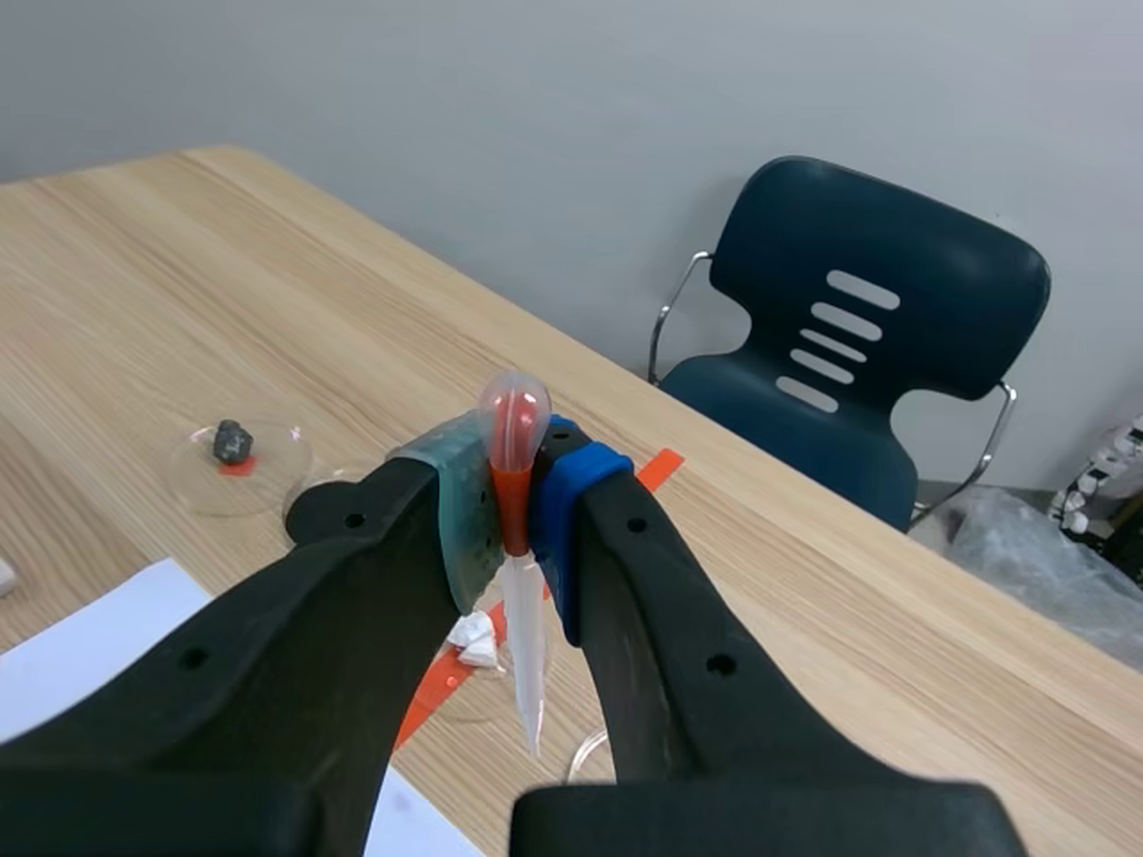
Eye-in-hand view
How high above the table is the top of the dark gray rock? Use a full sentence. Measured up from the table, the highest point of the dark gray rock is at 2.5 centimeters.
